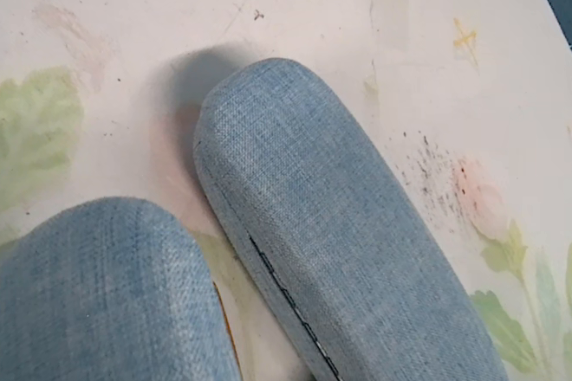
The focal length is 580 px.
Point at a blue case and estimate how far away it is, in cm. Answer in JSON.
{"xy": [332, 242], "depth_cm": 17.7}
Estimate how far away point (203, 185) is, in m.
0.19
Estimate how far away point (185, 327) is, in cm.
10.7
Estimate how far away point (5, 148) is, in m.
0.17
